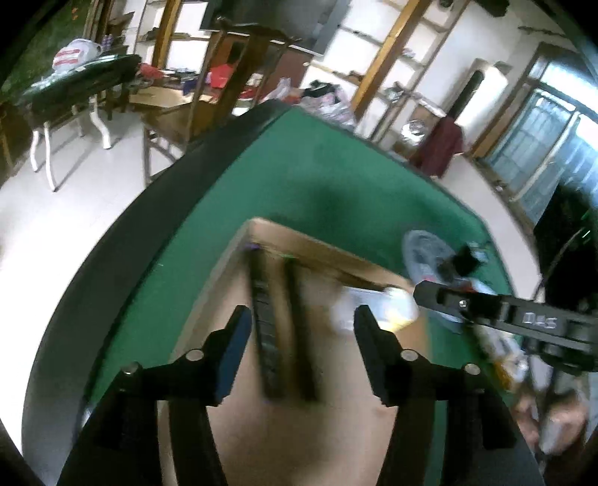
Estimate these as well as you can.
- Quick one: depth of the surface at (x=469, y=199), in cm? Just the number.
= 142.5
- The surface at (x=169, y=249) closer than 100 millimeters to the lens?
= No.
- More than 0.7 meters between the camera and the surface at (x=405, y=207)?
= No.
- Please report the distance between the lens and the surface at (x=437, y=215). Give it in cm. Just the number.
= 47.8
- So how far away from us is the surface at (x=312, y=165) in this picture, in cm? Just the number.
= 37.0
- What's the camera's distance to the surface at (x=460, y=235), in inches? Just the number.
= 18.8
